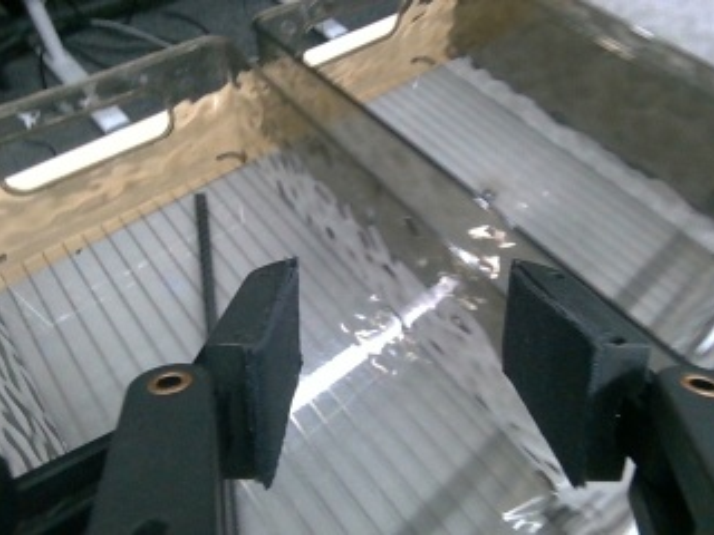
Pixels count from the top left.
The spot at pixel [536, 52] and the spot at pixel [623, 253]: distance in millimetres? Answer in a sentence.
The distance of the spot at pixel [536, 52] from the spot at pixel [623, 253] is about 138 mm.
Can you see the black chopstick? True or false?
true
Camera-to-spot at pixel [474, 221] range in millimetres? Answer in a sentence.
The spot at pixel [474, 221] sits 197 mm from the camera.
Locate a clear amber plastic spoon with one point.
I can't tell, because I don't see any clear amber plastic spoon.
